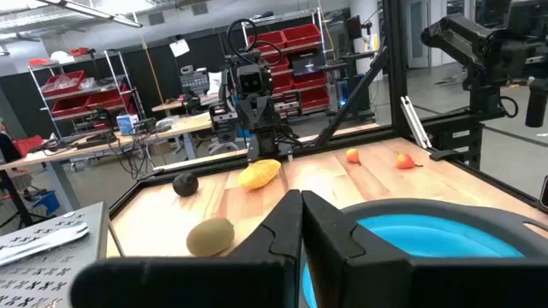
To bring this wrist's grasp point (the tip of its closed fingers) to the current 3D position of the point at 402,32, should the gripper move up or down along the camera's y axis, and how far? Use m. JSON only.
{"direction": "up", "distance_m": 0.324}

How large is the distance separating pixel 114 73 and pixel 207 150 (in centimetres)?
229.5

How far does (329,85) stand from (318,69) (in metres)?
0.470

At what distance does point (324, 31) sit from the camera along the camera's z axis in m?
4.511

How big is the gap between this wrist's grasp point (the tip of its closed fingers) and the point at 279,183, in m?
0.514

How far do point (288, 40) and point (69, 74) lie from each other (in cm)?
365.5

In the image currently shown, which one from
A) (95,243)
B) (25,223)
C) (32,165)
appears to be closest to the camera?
(95,243)

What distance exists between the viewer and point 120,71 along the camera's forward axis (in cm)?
472.9

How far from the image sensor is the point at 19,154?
2.170 m

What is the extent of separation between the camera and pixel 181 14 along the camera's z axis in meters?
4.642

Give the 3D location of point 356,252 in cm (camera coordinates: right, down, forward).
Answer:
(1.8, 2.1, 6.0)

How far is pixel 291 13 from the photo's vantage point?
452.1cm

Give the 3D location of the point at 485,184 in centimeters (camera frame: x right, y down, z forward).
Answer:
(34.7, 4.6, 45.4)

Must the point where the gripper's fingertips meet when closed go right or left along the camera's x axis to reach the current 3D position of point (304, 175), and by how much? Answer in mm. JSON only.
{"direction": "right", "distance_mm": 54}

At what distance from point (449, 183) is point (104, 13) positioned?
5.434 metres

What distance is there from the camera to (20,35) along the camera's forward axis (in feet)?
14.659

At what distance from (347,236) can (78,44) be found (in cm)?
598.2

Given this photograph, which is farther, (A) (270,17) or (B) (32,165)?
(A) (270,17)

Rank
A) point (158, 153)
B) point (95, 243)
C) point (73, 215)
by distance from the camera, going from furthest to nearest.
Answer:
point (158, 153) > point (73, 215) > point (95, 243)

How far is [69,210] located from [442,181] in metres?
3.143

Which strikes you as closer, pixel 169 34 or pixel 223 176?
pixel 223 176

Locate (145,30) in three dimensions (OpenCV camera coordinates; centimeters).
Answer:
(-220.4, -214.0, 465.5)

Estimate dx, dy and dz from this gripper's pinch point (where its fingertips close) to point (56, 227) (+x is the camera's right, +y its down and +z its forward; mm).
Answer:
(-206, 44, 134)

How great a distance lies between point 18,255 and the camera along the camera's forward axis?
0.649 feet

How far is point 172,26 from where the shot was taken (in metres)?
4.667

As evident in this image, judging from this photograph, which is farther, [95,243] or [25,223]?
[25,223]

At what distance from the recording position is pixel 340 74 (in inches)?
170.11
